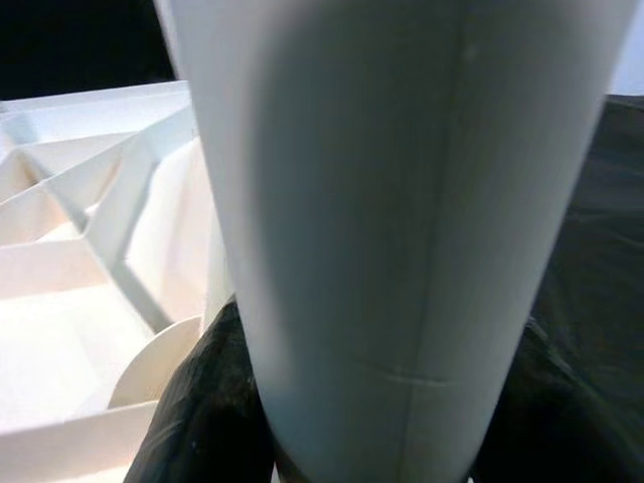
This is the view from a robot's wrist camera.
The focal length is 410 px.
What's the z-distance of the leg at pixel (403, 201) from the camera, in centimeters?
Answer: 4.2 cm
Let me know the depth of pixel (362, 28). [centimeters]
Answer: 3.7 cm
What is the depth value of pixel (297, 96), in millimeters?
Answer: 41 mm
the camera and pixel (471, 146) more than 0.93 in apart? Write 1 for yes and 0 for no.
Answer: 1
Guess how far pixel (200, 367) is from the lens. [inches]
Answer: 2.4 in
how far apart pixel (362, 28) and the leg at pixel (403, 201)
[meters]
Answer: 0.017 m
